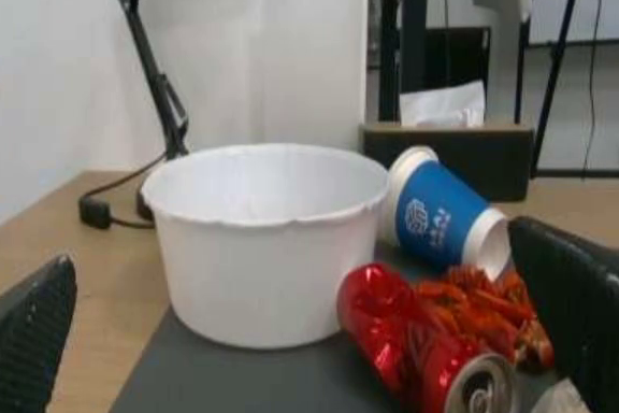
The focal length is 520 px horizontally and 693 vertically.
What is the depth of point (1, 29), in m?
0.93
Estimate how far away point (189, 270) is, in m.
0.42
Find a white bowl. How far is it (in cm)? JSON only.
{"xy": [264, 226], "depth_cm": 38.3}
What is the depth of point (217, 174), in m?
0.58
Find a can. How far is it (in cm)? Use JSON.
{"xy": [458, 387], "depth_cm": 30.3}
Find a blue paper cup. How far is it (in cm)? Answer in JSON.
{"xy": [436, 217], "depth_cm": 51.7}
